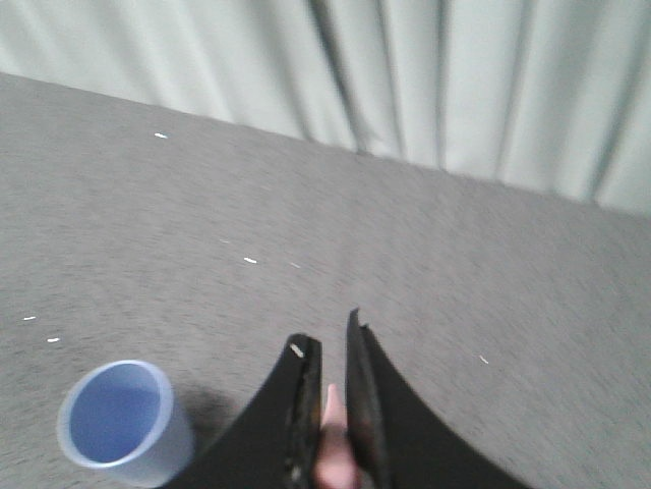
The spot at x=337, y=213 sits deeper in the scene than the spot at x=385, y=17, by 9.4 cm.
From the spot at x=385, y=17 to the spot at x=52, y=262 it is 46.9 cm.
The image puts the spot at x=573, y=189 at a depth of 58.1 cm.
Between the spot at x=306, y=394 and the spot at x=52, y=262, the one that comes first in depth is the spot at x=306, y=394.
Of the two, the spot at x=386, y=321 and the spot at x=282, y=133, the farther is the spot at x=282, y=133.
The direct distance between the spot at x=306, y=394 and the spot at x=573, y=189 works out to 57.0 cm.
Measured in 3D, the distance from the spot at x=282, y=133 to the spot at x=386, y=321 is 32.8 cm.
